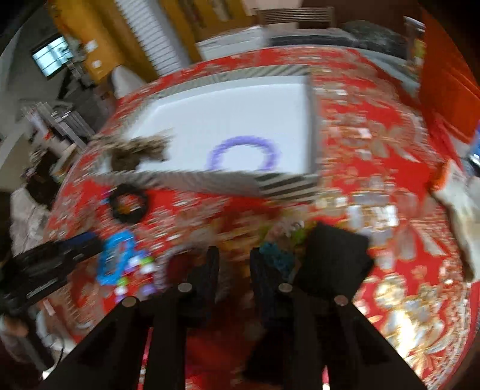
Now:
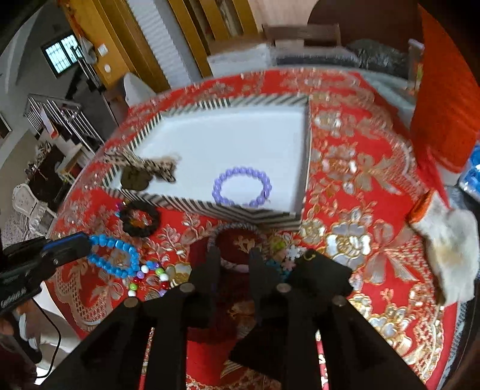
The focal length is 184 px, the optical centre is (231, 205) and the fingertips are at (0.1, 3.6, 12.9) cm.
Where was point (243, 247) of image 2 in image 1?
[249, 226]
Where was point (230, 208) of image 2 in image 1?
[231, 179]
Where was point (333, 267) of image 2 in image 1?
[355, 246]
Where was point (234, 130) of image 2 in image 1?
[230, 102]
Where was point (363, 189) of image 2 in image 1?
[379, 156]
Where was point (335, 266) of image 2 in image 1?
[357, 245]
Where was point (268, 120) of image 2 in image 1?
[267, 92]
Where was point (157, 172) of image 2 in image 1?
[148, 152]
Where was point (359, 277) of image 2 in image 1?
[390, 253]
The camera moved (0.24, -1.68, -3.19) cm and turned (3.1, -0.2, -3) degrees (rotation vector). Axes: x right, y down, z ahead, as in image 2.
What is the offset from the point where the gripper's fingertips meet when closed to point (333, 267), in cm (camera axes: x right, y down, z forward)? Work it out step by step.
In image 1: (355, 246)
Lens distortion: too large to triangulate
Depth ~ 12.2 cm
Right of the camera ~ 7.9 cm
Down from the camera ~ 4.8 cm
Offset = (right, down, depth) - fingertips = (7.9, 4.8, 12.2) - (0.1, 3.6, 12.9) = (7.8, 1.2, -0.7) cm
Between the fingers? no
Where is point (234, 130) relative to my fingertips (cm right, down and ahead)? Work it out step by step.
In image 1: (230, 102)
Lens distortion: too large to triangulate
Depth ~ 29.3 cm
Right of the camera ~ 0.4 cm
Down from the camera ~ -12.7 cm
Offset = (right, down, depth) - fingertips = (0.4, -12.7, 29.3) - (0.1, 3.6, 12.9) = (0.3, -16.3, 16.4) cm
Between the fingers? no
